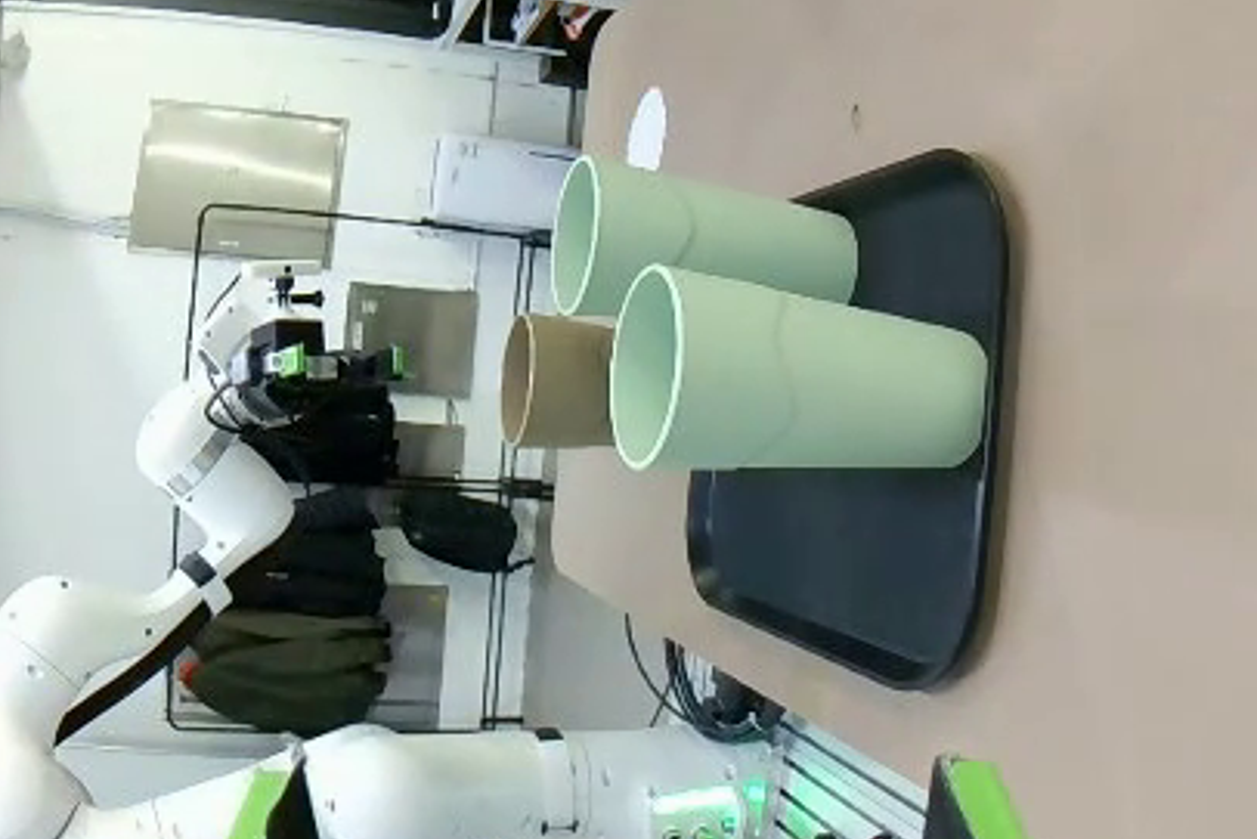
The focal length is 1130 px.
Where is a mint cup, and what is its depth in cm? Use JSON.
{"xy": [735, 376], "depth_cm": 44.2}
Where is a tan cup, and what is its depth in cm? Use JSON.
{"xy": [558, 360], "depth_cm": 66.1}
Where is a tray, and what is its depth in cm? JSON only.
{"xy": [859, 565], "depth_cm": 60.0}
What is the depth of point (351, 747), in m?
0.935
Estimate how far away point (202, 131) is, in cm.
401.1
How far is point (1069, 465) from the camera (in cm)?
43.9
